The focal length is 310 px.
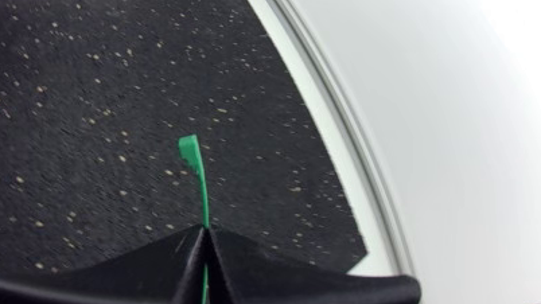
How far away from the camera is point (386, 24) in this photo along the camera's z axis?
0.542 m

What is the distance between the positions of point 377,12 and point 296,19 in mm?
188

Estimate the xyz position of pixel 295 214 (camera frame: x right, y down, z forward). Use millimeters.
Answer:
(39, 94, 458)

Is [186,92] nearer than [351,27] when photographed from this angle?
Yes

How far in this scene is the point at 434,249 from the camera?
0.567 m

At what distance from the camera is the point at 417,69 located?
20.63 inches

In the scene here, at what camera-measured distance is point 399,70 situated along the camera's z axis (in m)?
0.553

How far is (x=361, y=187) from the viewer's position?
61.3 centimetres

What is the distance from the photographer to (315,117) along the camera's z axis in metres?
0.598

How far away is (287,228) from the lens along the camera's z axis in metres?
0.439

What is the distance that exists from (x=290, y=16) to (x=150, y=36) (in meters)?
0.354

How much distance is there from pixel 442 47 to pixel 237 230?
0.474 meters

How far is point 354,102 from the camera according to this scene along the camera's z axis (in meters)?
0.638

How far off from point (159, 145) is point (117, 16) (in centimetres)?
22.0

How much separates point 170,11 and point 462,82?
1.734ft

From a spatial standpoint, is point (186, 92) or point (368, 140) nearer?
point (186, 92)

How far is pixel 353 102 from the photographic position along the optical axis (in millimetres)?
637

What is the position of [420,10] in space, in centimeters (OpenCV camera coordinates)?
(29.5, -25.9, 48.4)

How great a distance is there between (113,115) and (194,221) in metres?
0.165

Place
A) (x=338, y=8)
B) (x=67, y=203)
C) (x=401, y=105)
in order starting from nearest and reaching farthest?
(x=67, y=203), (x=401, y=105), (x=338, y=8)

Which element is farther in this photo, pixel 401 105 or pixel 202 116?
pixel 401 105

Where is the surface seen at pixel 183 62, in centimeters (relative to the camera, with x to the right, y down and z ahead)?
(-12.7, -13.5, 43.1)

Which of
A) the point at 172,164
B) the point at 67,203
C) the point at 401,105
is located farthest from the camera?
the point at 401,105
